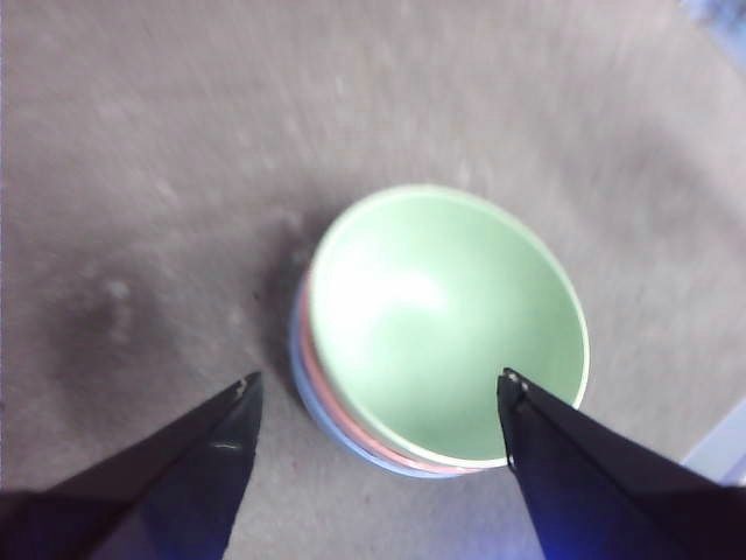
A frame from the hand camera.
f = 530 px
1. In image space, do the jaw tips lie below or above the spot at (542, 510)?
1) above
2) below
1
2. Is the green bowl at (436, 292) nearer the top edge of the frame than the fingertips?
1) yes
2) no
1
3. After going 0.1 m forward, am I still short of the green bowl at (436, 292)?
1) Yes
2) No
1
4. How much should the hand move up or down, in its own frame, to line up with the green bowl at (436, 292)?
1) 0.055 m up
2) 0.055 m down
2
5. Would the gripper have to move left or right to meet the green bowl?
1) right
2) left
1
